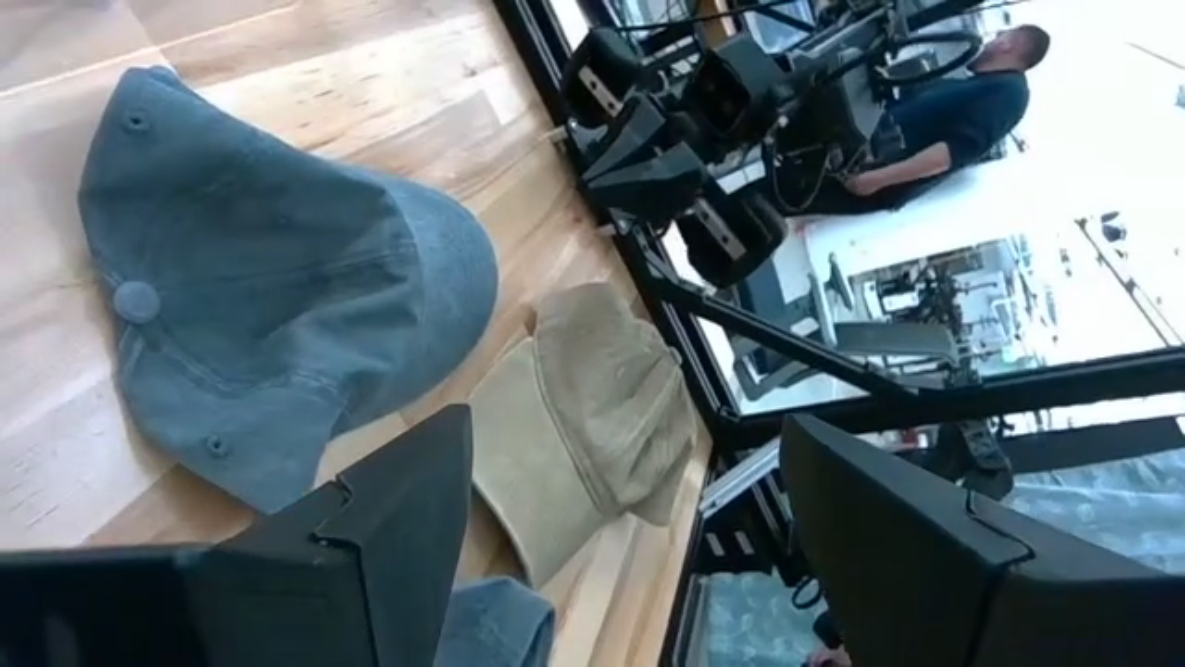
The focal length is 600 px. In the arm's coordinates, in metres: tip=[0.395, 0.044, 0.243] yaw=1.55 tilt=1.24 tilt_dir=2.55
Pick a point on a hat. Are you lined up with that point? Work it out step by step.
Hat: at (299, 271)
Where the gripper would land if lowered vertically: (75, 580)
Error right in the picture ≈ 0.022 m
Error up in the picture ≈ 0.144 m
Picture right, in the arm's axes = (cos(yaw), sin(yaw)) = (cos(1.55), sin(1.55)) = (0.021, 1.000)
Picture up, in the arm's axes = (-sin(yaw), cos(yaw)) = (-1.000, 0.021)
Move = error right · picture right + error up · picture up = 0.022 · (0.021, 1.000) + 0.144 · (-1.000, 0.021) = (-0.144, 0.025) m
Goal = tip + move = (0.395, 0.044) + (-0.144, 0.025) = (0.251, 0.069) m
Distance to move = √((-0.144)² + 0.025²) = 0.146 m
Lined up (within 0.02 m)? 0.146 ≥ 0.02, so no
